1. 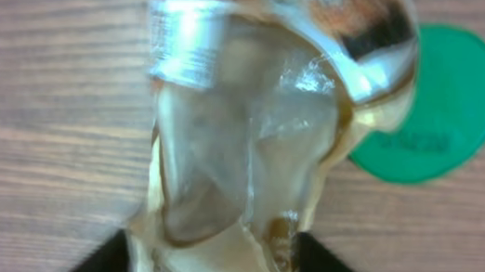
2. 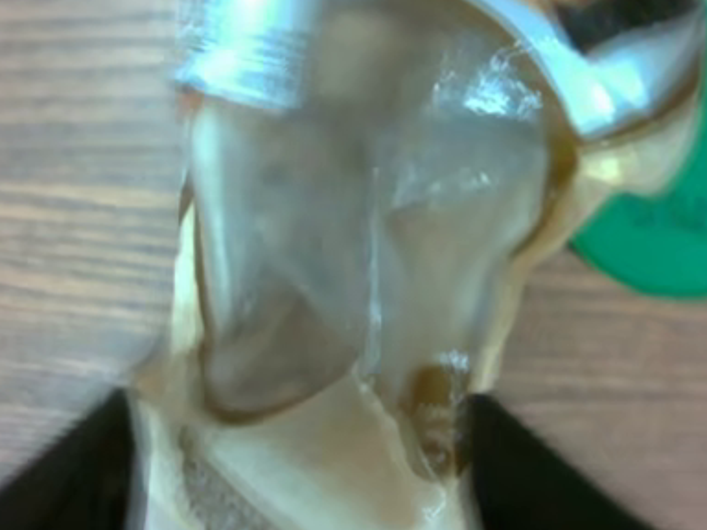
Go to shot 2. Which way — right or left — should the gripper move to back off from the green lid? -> left
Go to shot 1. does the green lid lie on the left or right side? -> right
